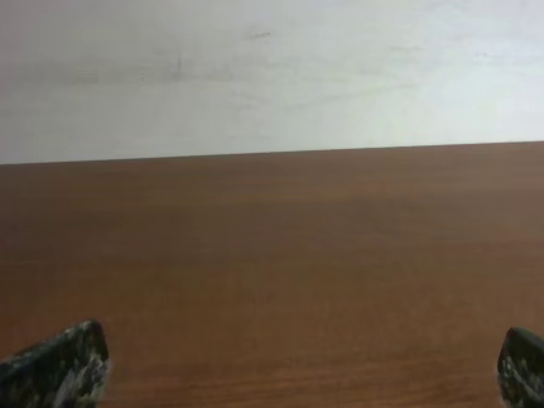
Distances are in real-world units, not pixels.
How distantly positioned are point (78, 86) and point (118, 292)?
0.349 m

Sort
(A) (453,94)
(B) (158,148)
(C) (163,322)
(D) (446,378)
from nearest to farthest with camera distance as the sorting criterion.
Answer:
(D) (446,378) < (C) (163,322) < (A) (453,94) < (B) (158,148)

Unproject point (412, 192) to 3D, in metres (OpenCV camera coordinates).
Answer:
(0.175, -0.014, 0.496)

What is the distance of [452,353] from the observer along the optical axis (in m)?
0.290

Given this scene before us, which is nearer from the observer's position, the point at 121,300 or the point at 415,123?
the point at 121,300

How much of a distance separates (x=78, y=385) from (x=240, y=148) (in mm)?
558

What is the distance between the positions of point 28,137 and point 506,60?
703 mm

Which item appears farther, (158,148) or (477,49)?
(158,148)

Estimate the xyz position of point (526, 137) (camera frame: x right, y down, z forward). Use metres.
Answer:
(0.396, -0.104, 0.598)

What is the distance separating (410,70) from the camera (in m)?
0.559

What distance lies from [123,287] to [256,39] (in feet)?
1.171

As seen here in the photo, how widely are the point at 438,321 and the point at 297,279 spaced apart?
0.127 metres

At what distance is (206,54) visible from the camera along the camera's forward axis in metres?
0.566

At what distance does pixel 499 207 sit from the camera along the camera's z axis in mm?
452

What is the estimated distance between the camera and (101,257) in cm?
43.3

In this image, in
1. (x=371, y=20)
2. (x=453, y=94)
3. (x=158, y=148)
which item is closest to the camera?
(x=371, y=20)

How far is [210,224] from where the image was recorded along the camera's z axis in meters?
0.469

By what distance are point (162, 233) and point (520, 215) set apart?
0.398 metres

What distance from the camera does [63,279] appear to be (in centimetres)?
40.6

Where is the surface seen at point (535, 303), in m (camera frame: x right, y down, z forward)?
(0.220, 0.083, 0.321)

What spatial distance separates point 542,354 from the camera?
0.076 m

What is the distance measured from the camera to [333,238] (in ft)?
1.402
